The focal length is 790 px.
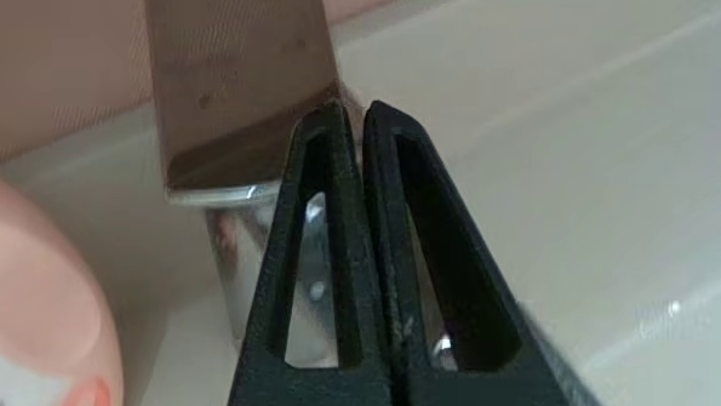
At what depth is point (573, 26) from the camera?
36.1cm

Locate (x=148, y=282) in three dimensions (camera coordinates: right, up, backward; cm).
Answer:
(-8.6, -3.2, -31.7)

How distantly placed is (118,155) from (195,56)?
125 millimetres

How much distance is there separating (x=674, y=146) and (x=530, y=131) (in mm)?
63

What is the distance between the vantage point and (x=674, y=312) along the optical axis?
32.0 cm

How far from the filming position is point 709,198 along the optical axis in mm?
351

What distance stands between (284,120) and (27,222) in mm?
102

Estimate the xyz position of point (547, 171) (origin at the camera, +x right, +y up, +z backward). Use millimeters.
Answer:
(83, 14, -366)

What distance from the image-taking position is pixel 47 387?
9.01 inches

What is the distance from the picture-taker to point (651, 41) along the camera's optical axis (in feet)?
1.305

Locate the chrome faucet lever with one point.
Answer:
(234, 57)

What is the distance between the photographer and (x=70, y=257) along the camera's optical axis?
8.88 inches

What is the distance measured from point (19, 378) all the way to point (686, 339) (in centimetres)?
25.6

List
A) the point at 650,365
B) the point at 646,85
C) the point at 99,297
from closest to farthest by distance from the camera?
1. the point at 99,297
2. the point at 650,365
3. the point at 646,85

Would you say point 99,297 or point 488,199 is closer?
point 99,297

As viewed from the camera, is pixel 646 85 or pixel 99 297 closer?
pixel 99 297

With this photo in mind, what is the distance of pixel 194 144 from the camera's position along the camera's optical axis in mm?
140

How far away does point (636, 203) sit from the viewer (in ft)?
1.159
